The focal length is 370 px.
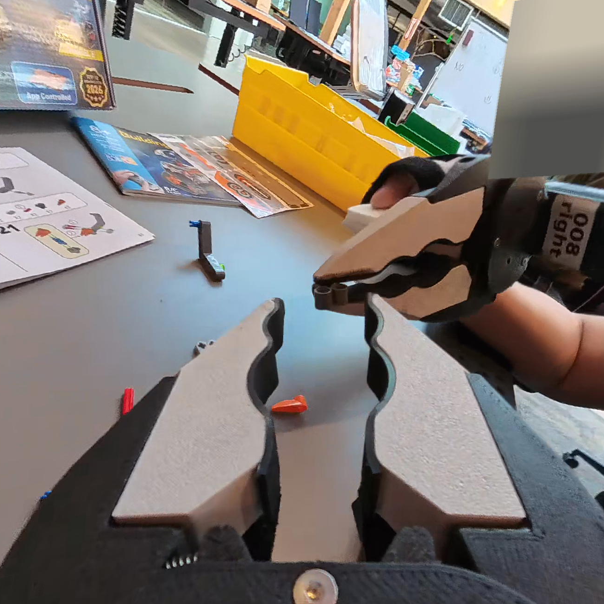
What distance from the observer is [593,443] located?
73.10 inches

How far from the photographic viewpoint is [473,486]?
0.206 feet

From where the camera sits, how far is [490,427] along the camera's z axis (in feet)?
0.244

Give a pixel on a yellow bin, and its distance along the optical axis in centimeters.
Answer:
(305, 129), 53.2 centimeters

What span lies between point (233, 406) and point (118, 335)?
0.161 metres

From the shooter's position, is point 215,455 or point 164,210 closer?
point 215,455

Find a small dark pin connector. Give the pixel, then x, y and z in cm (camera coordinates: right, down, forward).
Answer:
[327, 292], at (1.2, -0.3, 16.1)

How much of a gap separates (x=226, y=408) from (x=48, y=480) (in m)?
0.117

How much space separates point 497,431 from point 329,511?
0.144m

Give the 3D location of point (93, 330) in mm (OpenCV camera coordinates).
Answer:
(-115, 18, 215)

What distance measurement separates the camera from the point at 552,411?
6.451ft

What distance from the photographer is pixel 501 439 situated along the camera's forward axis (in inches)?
2.82

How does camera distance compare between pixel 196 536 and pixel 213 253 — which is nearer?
pixel 196 536

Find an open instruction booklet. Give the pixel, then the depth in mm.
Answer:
(3, 221), 247 mm

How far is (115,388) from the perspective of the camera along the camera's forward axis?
0.635ft

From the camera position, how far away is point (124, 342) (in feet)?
0.714

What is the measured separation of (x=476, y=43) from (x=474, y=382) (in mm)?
4153

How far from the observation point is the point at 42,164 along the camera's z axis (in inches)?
12.38

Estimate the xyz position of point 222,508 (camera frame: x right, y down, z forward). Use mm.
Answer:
(-14, 37, 64)
